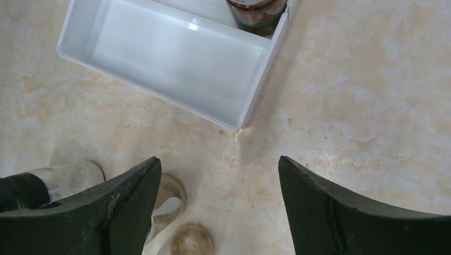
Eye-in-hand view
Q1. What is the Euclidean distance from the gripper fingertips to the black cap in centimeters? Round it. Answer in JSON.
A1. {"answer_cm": 22}

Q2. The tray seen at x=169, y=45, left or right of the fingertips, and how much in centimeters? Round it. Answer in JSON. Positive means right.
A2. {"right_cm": -7}

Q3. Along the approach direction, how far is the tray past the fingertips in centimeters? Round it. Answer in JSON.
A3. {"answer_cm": 20}

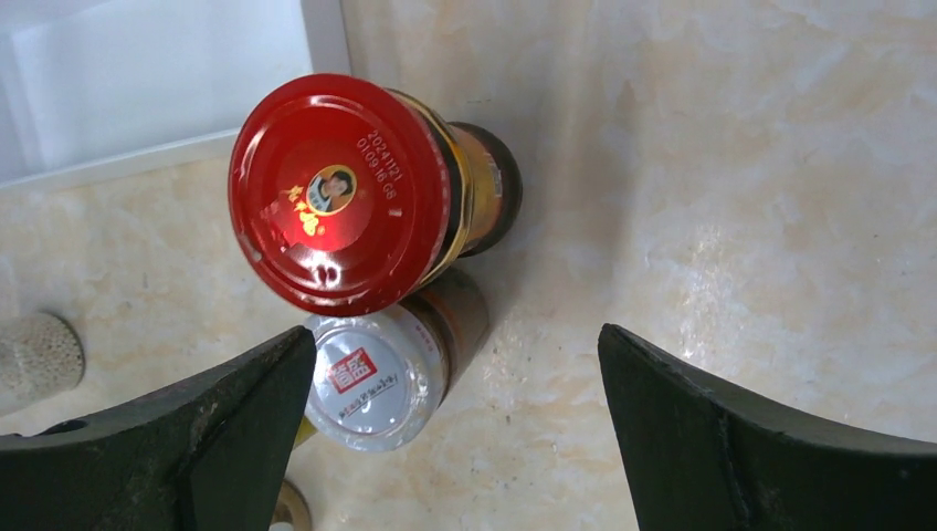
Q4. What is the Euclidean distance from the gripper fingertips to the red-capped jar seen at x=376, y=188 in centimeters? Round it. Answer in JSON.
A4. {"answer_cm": 5}

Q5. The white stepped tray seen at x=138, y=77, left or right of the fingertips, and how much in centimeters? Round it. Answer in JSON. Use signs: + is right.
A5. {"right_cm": -20}

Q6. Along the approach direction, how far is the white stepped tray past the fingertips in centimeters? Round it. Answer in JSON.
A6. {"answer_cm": 20}

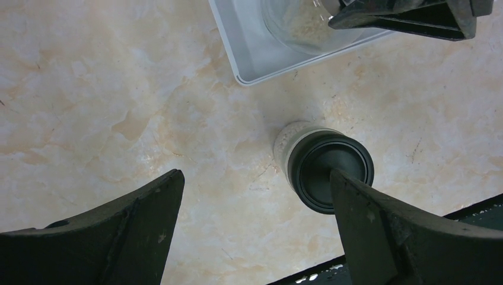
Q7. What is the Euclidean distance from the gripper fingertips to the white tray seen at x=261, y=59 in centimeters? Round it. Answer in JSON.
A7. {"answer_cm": 17}

